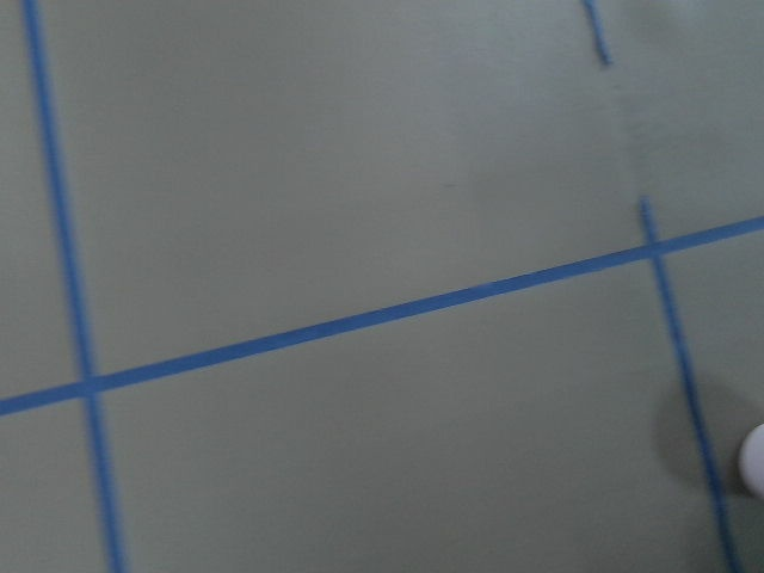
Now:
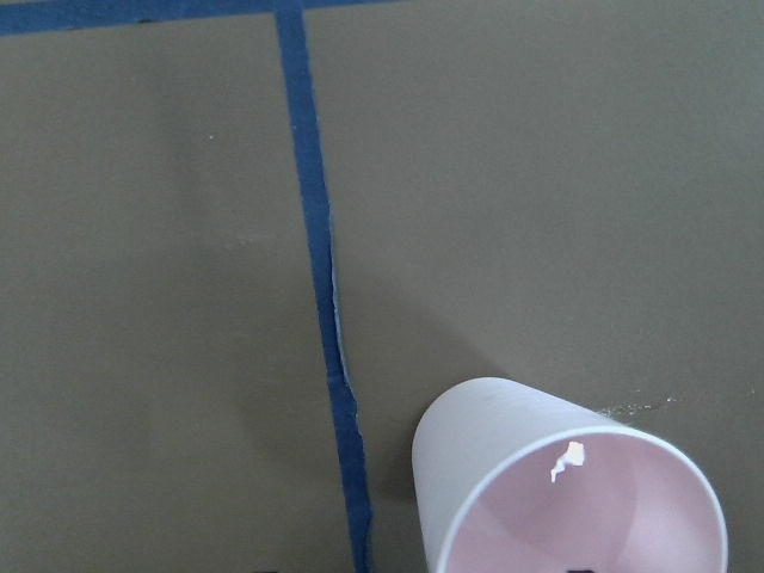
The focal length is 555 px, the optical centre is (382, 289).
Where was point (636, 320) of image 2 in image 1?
out of view
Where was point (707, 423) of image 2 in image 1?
out of view
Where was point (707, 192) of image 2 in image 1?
out of view
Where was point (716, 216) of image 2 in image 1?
out of view
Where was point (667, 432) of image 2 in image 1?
out of view
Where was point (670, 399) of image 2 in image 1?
out of view
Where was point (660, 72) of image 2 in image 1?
out of view
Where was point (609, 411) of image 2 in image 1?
out of view
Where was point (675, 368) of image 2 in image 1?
out of view
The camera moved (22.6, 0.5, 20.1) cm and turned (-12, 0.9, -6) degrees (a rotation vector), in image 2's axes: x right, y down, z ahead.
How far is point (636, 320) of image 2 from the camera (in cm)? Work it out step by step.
In image 1: out of view, so can't triangulate
Depth by eye ≈ 22.3 cm
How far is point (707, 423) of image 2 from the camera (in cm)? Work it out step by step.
In image 1: out of view, so can't triangulate
Depth by eye ≈ 23.3 cm
